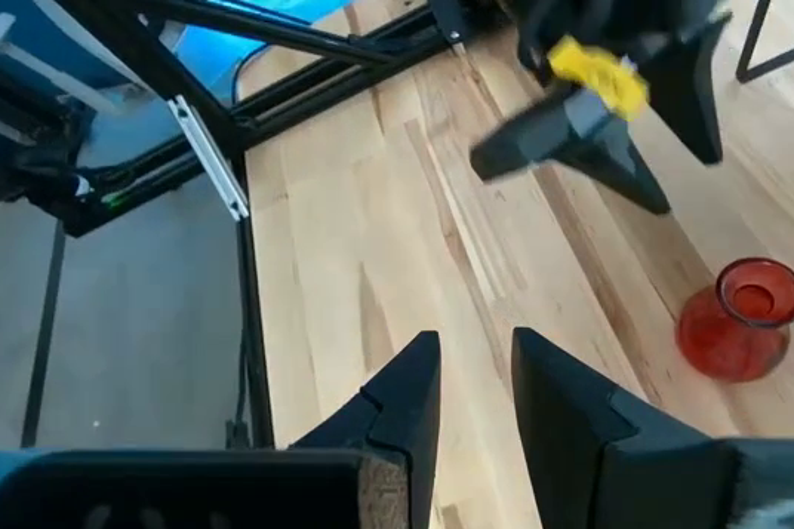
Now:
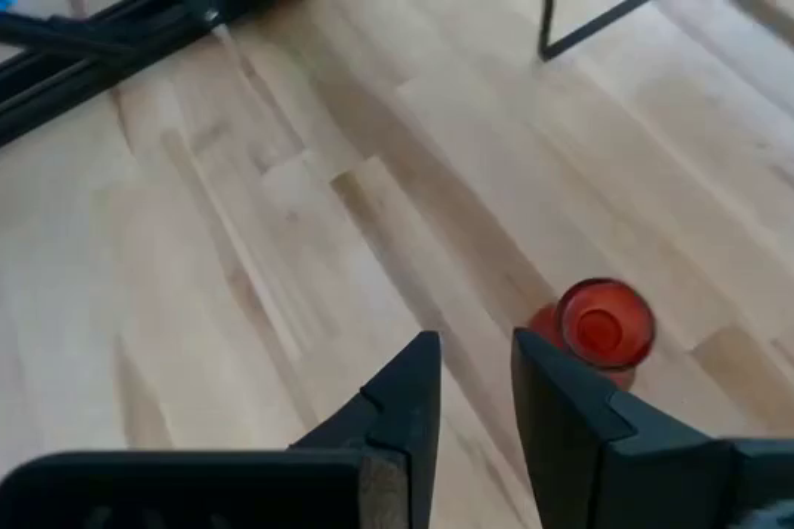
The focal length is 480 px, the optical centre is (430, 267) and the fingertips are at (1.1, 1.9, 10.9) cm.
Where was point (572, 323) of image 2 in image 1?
[728, 295]
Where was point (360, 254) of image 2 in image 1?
[551, 230]
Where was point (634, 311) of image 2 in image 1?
[786, 285]
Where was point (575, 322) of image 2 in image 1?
[731, 294]
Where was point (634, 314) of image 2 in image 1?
[786, 288]
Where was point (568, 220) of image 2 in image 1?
[741, 222]
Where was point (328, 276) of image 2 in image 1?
[522, 243]
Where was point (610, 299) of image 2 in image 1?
[764, 276]
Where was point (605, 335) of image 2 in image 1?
[759, 304]
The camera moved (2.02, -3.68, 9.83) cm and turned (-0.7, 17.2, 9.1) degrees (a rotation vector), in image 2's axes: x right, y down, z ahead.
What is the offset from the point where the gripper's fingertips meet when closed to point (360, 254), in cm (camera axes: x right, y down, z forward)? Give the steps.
In image 1: (551, 230)
Lens distortion: small
Without the rotation = (551, 230) rotated by (0.7, -17.2, -9.1) degrees = (397, 218)
Disparity in x = 397 - 360 = 37 px
Pixels from centre = 397 - 430 = -33 px
Depth = (focal length * move right - pixels from centre * move ahead) / disparity = (480 * 2.02 - (-33) * 9.83) / 37 = (969.6 - (-324.39)) / 37 = 1293.99 / 37 = 35.0 cm
Right of the camera = (x - centre x) * depth / focal length = (360 - 430) * 35.0 / 480 = -5.1 cm
Down from the camera = (y - centre y) * depth / focal length = (254 - 267) * 35.0 / 480 = -0.9 cm
Offset = (right, down, depth) - fingertips = (-5.1, -0.9, 35.0) - (1.1, 1.9, 10.9) = (-6.2, -2.8, 24.1) cm
Would closing now pinch that exact spot? no
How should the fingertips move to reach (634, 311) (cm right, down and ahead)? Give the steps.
In image 1: (786, 285)
Lens distortion: small
Without the rotation = (786, 285) rotated by (0.7, -17.2, -9.1) degrees = (597, 239)
Disparity in y = 239 - 311 = -72 px
Pixels from centre = 239 - 267 = -28 px
Depth = (focal length * move down - pixels from centre * move ahead) / disparity = (480 * (-3.68) - (-28) * 9.83) / (-72) = (-1766.4 - (-275.24)) / (-72) = -1491.16 / (-72) = 20.7 cm
Right of the camera = (x - centre x) * depth / focal length = (634 - 430) * 20.7 / 480 = 8.8 cm
Down from the camera = (y - centre y) * depth / focal length = (311 - 267) * 20.7 / 480 = 1.9 cm
Offset = (right, down, depth) - fingertips = (8.8, 1.9, 20.7) - (1.1, 1.9, 10.9) = (7.7, 0.0, 9.8) cm
Would closing now pinch that exact spot? no
